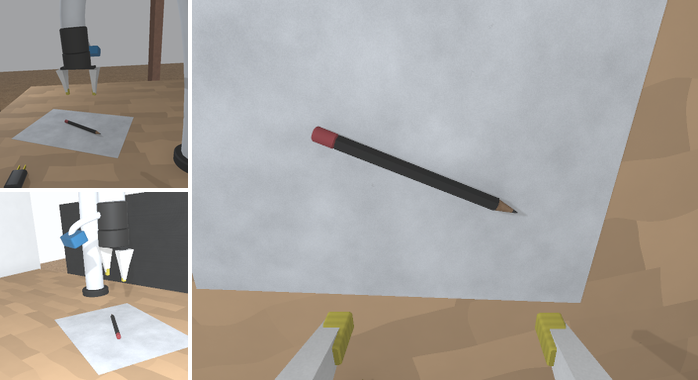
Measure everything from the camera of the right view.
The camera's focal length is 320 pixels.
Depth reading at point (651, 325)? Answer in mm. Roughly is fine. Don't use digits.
Two hundred seventy-five millimetres
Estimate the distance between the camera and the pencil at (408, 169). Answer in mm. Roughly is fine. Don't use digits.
Two hundred five millimetres
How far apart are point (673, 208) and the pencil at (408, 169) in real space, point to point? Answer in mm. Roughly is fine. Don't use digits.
One hundred ninety-five millimetres
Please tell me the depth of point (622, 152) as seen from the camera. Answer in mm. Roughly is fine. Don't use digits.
Two hundred fourteen millimetres
